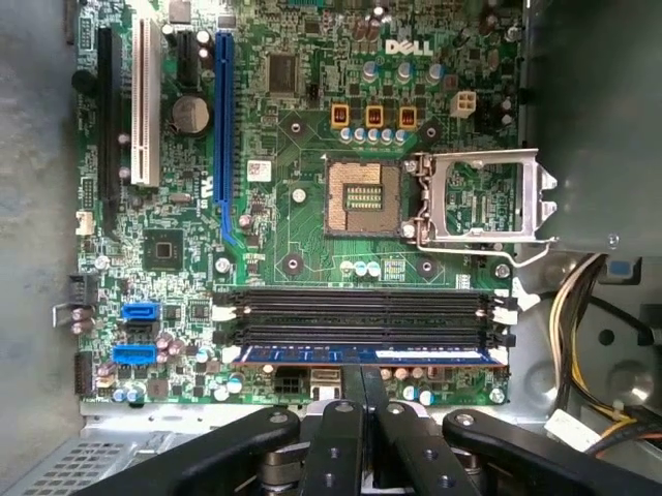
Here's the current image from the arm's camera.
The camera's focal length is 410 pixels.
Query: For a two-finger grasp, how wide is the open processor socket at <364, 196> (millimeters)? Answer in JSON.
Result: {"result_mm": 41}
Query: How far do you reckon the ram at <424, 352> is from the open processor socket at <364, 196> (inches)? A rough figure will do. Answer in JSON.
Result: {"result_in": 4}
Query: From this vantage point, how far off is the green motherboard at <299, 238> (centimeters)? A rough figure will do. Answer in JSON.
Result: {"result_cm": 23}
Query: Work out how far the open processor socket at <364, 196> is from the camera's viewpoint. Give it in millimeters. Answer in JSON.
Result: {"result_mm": 227}
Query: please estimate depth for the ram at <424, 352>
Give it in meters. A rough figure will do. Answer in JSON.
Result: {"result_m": 0.22}
